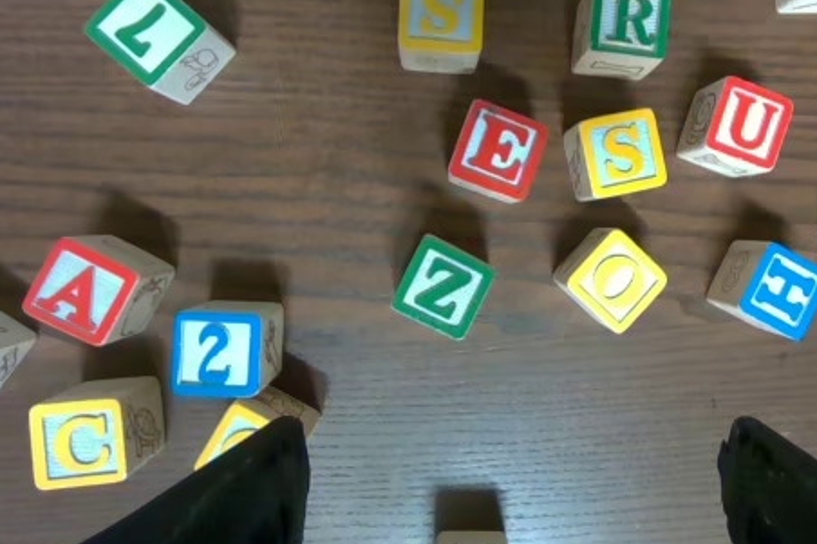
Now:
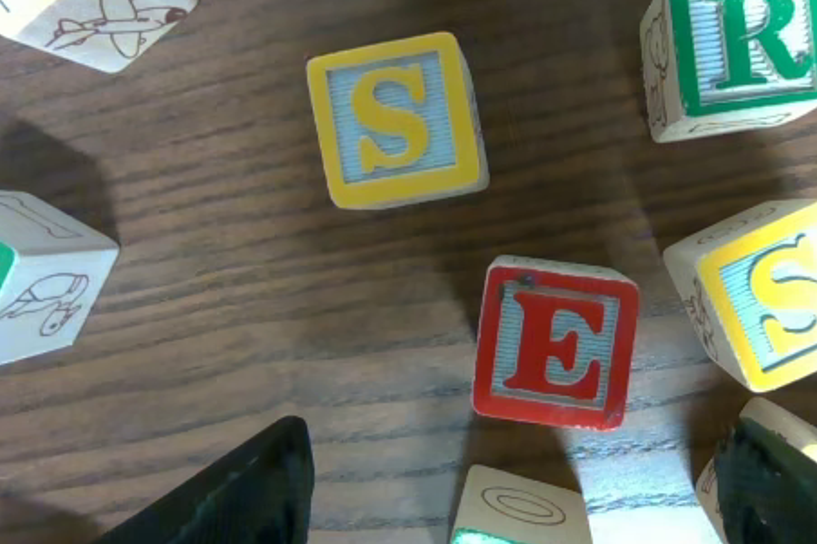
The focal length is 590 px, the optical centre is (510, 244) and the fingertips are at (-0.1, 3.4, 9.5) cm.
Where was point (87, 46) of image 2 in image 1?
out of view
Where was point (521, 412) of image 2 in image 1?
[473, 177]
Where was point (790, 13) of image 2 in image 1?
[650, 13]
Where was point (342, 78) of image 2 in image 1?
out of view
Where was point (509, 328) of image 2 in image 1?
[477, 134]
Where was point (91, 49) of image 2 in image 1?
out of view
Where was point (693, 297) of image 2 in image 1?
[574, 152]
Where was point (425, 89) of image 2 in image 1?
out of view
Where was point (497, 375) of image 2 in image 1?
[466, 156]
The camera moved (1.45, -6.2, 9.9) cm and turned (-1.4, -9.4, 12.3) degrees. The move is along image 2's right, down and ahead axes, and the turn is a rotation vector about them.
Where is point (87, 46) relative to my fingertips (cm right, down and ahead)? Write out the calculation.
Match in image 1: out of view, so can't triangulate
Estimated depth ≈ 13.1 cm
Right of the camera = (x - centre x) × depth / focal length = (87 - 510) × 13.1 / 590 = -9.4 cm
Down from the camera = (y - centre y) × depth / focal length = (46 - 244) × 13.1 / 590 = -4.4 cm
Offset = (right, down, depth) - fingertips = (-9.4, -4.4, 13.1) - (-0.1, 3.4, 9.5) = (-9.3, -7.8, 3.6) cm
Between the fingers? no
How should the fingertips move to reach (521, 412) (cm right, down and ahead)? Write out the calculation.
Match in image 1: (473, 177)
Lens distortion: small
Without the rotation = (473, 177) rotated by (1.4, 9.4, -12.3) degrees = (554, 161)
Shift in y = 161 - 412 = -251 px
Pixels from centre = 161 - 244 = -83 px
Depth = (focal length × move down - pixels from centre × move ahead) / shift = (590 × (-6.2) - (-83) × 9.9) / (-251) = (-3658 - (-821.7)) / (-251) = -2836.3 / (-251) = 11.3 cm
Right of the camera = (x - centre x) × depth / focal length = (521 - 510) × 11.3 / 590 = 0.2 cm
Down from the camera = (y - centre y) × depth / focal length = (412 - 244) × 11.3 / 590 = 3.2 cm
Offset = (right, down, depth) - fingertips = (0.2, 3.2, 11.3) - (-0.1, 3.4, 9.5) = (0.3, -0.2, 1.8) cm
Between the fingers? no
